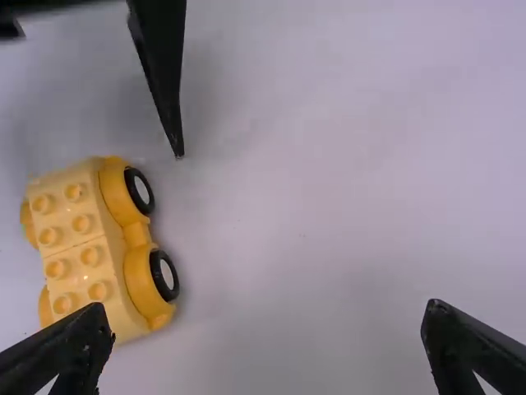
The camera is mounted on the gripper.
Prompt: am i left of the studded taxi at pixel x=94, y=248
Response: No.

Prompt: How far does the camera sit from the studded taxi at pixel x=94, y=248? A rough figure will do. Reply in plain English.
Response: Maybe 144 mm.

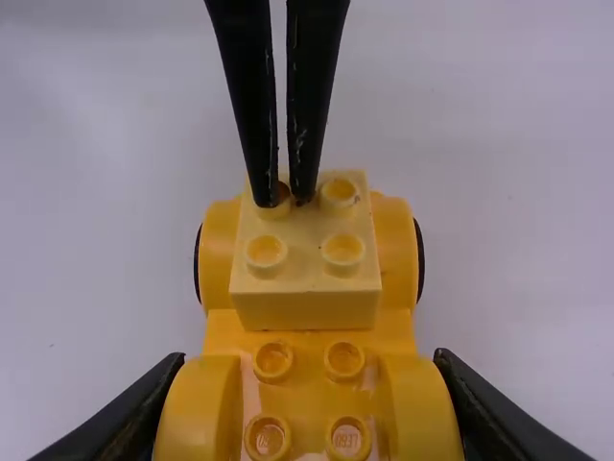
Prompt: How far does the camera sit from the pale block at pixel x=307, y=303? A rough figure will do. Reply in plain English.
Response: Maybe 81 mm.

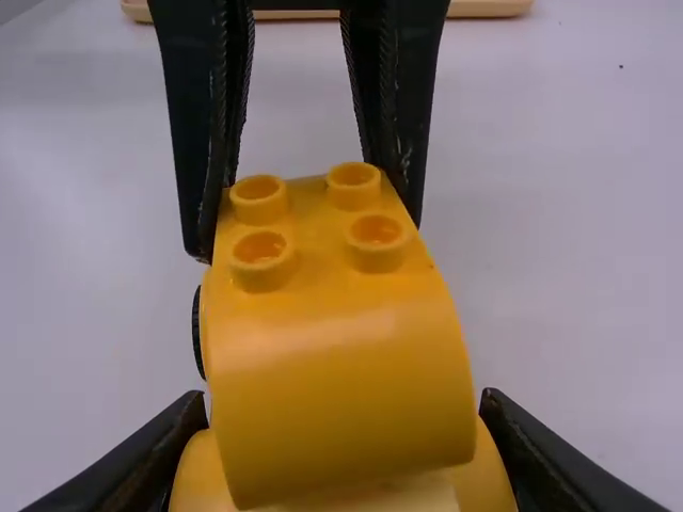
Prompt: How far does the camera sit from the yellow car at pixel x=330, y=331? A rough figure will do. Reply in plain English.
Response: Maybe 56 mm.

